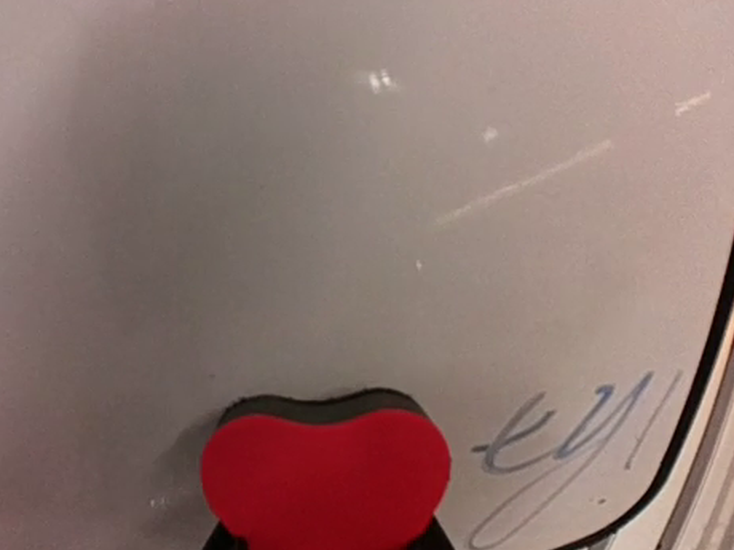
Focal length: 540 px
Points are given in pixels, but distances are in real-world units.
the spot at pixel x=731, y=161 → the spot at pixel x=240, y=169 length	0.088m
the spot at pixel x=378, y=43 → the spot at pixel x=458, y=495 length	0.096m
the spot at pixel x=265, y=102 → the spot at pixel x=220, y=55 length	0.009m
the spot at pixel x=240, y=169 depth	0.071m
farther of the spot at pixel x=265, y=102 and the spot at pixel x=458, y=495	The spot at pixel x=458, y=495
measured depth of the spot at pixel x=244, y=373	0.088m
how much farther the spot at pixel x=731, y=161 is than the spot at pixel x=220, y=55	0.023m
